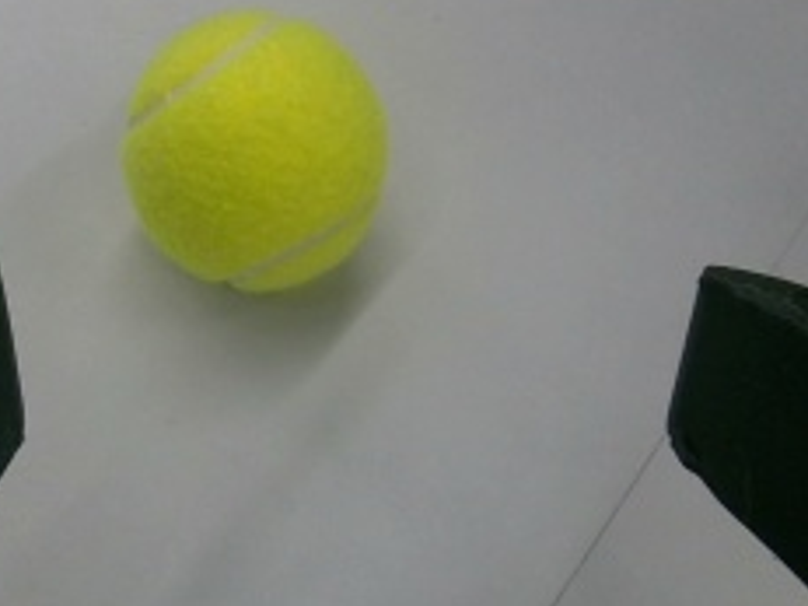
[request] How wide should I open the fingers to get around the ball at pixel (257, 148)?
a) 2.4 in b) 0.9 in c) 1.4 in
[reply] a
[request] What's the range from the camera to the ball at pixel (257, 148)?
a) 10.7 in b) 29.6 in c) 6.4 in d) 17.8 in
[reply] c
